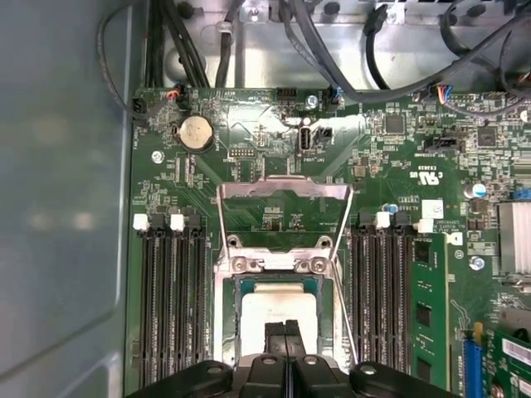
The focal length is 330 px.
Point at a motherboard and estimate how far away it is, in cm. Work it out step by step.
Position in the image: (362, 223)
Opposite edges: (130, 240), (525, 244)
Apparent size = sqrt((525 - 130)**2 + (244 - 240)**2) = 395 px
Physical size ~ 23.1 cm
Distance from the camera = focal length * physical size / apparent size = 330 * 23.1 / 395 = 19.3 cm
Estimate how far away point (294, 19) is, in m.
0.151
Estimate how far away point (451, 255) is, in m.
0.199
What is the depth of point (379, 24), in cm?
21.4
